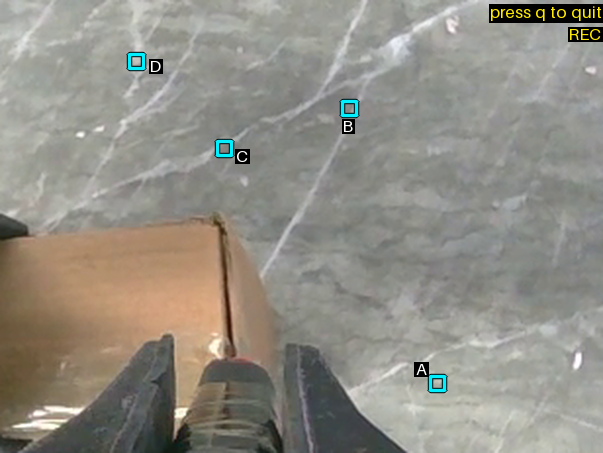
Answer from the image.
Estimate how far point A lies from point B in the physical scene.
Around 15.0 cm, point to point.
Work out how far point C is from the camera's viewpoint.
Point C sits about 45.1 cm away.
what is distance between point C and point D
About 7.2 cm, straight-line.
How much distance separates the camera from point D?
That's 46.7 cm.
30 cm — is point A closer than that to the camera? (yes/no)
no
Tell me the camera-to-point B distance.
It's roughly 45.5 cm from the lens.
